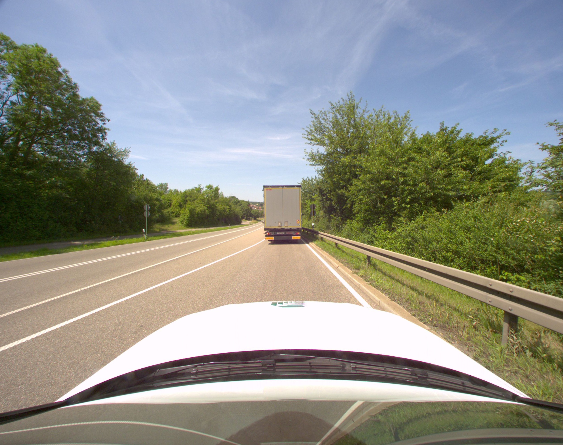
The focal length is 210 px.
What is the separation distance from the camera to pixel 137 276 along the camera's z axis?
6.08 m

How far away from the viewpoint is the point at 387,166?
968 centimetres

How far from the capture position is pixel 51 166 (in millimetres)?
22045

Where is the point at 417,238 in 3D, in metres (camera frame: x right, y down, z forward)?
(4.81, 0.61, 7.67)

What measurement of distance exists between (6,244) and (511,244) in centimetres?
2759

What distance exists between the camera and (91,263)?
829cm

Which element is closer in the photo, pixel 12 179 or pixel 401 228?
pixel 401 228

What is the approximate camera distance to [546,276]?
439 centimetres

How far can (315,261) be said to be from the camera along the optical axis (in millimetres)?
7889

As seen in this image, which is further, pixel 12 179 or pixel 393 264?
pixel 12 179

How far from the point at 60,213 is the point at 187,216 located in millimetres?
28266

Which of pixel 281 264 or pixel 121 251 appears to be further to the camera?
pixel 121 251

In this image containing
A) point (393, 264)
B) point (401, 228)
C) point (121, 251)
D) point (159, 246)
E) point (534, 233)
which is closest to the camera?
point (393, 264)

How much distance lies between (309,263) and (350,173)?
10.4 metres

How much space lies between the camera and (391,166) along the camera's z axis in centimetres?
893

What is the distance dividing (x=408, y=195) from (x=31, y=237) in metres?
26.7

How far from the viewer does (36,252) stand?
1268 centimetres

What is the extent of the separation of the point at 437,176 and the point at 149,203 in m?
35.9

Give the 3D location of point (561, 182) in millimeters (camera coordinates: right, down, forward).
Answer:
(4395, -604, 3357)

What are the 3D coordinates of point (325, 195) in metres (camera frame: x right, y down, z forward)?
(4.10, -2.65, 21.83)

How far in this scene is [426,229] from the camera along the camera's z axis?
719 centimetres

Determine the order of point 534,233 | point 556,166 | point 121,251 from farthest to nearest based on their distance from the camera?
point 121,251 → point 534,233 → point 556,166

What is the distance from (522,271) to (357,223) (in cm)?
1057
